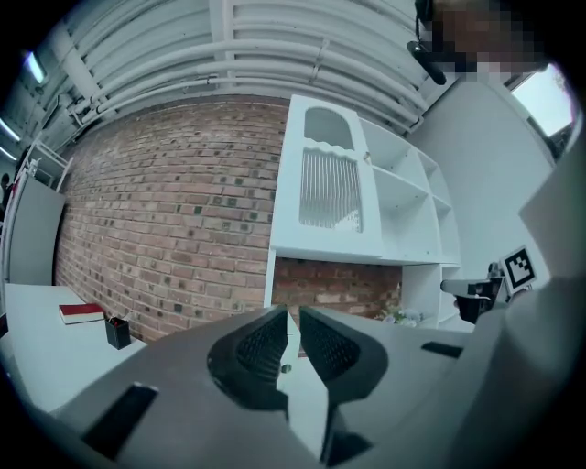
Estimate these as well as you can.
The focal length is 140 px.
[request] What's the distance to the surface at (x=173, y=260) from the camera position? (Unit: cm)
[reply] That's 53.1 cm.
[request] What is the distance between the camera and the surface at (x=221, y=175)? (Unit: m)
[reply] That's 0.664 m.
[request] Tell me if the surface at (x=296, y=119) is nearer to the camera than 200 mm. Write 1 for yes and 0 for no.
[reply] 0
